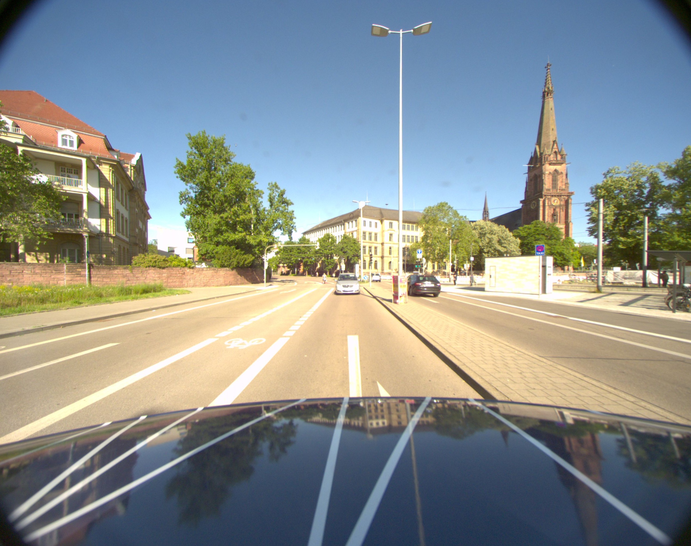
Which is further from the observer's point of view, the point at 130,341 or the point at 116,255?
the point at 116,255

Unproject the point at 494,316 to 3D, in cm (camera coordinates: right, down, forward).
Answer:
(567, 156, 928)

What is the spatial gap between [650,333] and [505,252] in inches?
2713

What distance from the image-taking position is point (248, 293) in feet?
72.4

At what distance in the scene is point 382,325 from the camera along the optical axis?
24.9 feet

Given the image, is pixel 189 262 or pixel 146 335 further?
pixel 189 262

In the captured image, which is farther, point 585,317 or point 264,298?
point 264,298

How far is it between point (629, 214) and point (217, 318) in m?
59.2

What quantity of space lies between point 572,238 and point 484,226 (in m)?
39.3

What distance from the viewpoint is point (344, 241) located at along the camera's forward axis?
6926 centimetres

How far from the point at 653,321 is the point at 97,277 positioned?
112 ft

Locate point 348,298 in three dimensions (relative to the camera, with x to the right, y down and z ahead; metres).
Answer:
(0.11, 1.49, 16.10)

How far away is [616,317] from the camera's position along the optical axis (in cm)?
920

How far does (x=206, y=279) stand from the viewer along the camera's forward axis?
27814 mm

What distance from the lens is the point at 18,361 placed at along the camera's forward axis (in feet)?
16.8

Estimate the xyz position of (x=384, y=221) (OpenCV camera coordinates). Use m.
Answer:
(12.36, -17.91, 79.89)

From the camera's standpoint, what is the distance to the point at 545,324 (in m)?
8.09

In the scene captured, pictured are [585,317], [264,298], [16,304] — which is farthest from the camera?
[264,298]

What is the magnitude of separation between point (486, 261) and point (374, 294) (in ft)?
33.8

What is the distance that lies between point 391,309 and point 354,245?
191 feet

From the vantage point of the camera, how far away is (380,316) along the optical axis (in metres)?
9.14

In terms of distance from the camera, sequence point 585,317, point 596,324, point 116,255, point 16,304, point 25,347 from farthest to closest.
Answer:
point 116,255 → point 16,304 → point 585,317 → point 596,324 → point 25,347

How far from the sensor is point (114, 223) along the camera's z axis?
99.4 feet
